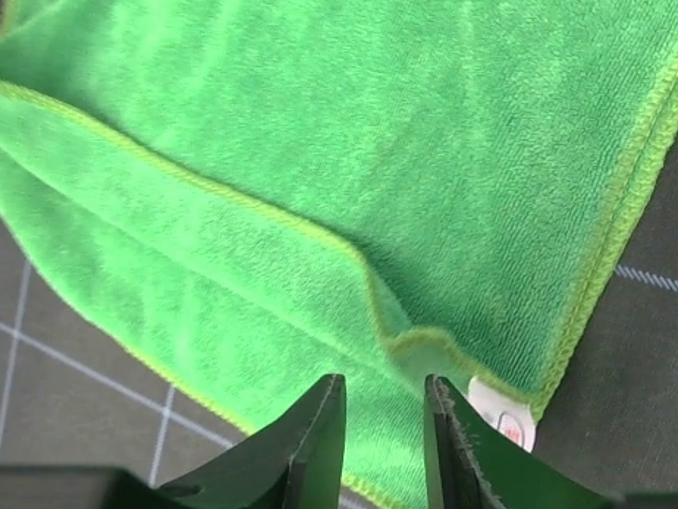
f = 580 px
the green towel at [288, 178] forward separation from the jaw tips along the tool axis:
9cm
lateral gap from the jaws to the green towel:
4cm left
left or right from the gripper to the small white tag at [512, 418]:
right
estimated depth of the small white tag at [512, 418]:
18cm
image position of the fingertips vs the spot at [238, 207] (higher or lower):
lower
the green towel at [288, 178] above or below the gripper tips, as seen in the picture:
above
